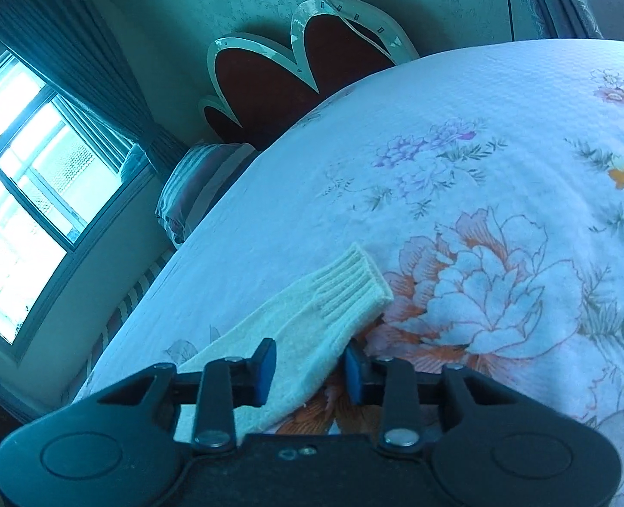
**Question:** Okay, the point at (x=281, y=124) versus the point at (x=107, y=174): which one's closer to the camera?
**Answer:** The point at (x=281, y=124) is nearer the lens.

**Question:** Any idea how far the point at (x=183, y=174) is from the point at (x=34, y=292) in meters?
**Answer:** ~1.36 m

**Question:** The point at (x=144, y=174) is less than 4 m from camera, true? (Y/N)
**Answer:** Y

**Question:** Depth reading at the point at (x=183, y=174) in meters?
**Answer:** About 1.33 m.

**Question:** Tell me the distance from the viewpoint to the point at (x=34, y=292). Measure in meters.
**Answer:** Its depth is about 1.49 m.

